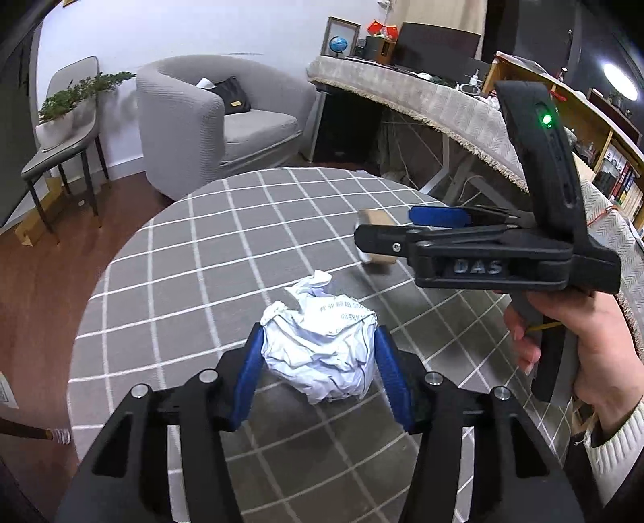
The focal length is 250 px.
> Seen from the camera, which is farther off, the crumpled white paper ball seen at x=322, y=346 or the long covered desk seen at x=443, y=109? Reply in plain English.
The long covered desk is the more distant one.
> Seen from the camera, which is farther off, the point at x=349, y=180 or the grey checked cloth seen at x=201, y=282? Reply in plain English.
The point at x=349, y=180 is the more distant one.
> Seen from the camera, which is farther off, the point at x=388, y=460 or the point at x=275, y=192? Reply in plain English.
The point at x=275, y=192 is the more distant one.
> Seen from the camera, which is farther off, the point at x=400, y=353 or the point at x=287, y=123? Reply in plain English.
The point at x=287, y=123 is the more distant one.
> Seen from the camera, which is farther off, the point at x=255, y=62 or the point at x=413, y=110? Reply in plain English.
The point at x=255, y=62 is the more distant one.
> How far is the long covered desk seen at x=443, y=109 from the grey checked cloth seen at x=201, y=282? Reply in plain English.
Approximately 0.938 m.
